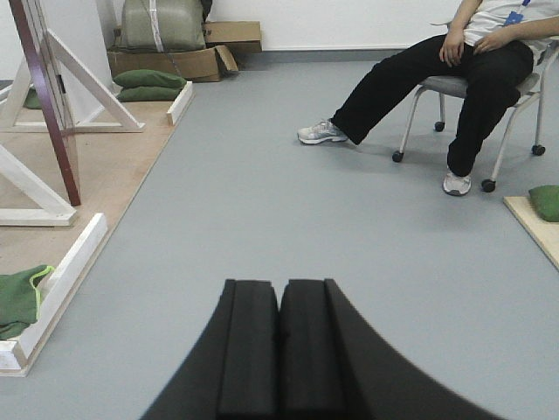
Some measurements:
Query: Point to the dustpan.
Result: I can't spot any dustpan.
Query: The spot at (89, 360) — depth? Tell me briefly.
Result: Roughly 1.19 m from the viewpoint.
